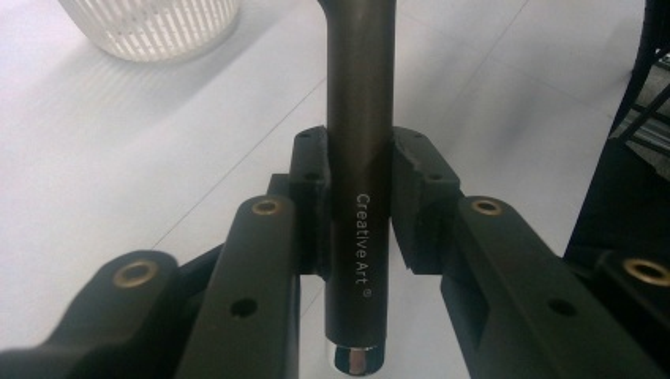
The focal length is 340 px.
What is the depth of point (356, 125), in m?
0.102
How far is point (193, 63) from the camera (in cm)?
26.4
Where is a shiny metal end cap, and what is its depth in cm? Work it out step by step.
Location: (354, 360)
Edge pixels: (330, 357), (383, 361)
Size in the image = √((383 - 330)² + (361 - 357)²) = 53 px
True size ≈ 1.6 cm
Distance from the camera = focal length · true size / size in the image = 340 · 1.6 / 53 = 10.3 cm
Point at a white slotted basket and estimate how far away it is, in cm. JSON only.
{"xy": [147, 30], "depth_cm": 23.0}
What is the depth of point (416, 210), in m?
0.085
